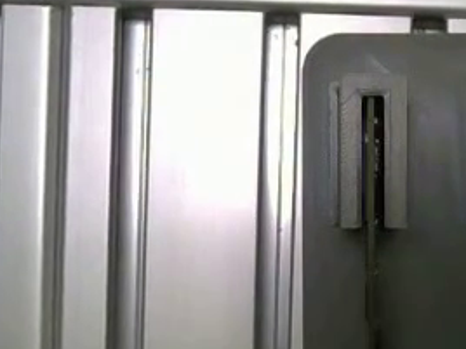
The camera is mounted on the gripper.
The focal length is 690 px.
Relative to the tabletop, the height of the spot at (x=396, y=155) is 33 mm.
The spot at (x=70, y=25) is 0 mm above the tabletop.
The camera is 186 mm above the tabletop.
